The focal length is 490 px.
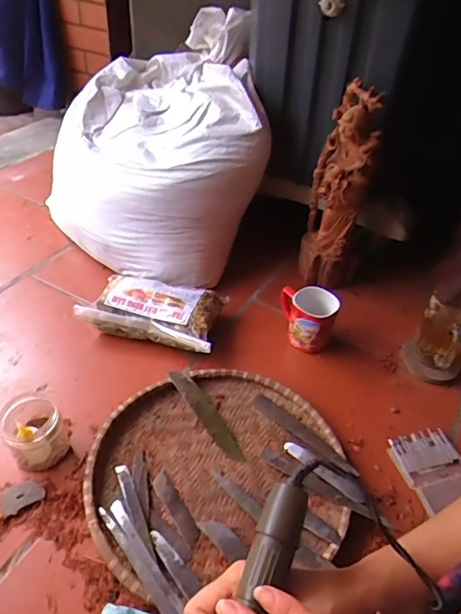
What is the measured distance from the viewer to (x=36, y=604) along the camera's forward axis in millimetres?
543

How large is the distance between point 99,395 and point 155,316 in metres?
0.153

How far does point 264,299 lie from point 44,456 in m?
0.475

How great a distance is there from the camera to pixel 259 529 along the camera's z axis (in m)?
0.321

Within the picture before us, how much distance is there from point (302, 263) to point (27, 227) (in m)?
0.614

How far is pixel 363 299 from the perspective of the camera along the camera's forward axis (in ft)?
3.108

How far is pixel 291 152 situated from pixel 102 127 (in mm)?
380

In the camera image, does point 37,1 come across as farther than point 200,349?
Yes

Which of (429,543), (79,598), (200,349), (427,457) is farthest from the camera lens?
(200,349)

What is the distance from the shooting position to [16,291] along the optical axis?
92.9 cm

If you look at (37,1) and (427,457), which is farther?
(37,1)

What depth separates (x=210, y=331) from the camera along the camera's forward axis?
0.826m

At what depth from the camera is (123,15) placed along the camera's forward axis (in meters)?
1.334

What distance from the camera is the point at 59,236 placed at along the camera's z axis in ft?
3.472

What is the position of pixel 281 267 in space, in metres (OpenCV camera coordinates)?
(0.099, -0.077, 0.956)

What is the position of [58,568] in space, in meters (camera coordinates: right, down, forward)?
(-0.199, 0.303, 0.569)

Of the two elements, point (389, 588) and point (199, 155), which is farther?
point (199, 155)

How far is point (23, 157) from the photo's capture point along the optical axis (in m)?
1.321

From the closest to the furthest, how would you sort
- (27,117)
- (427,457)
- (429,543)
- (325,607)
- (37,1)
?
1. (325,607)
2. (429,543)
3. (427,457)
4. (37,1)
5. (27,117)

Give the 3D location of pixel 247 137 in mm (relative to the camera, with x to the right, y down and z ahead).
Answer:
(31, -301, 873)

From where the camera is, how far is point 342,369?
816 millimetres

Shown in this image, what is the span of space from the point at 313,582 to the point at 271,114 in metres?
0.801

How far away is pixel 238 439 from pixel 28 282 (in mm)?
529
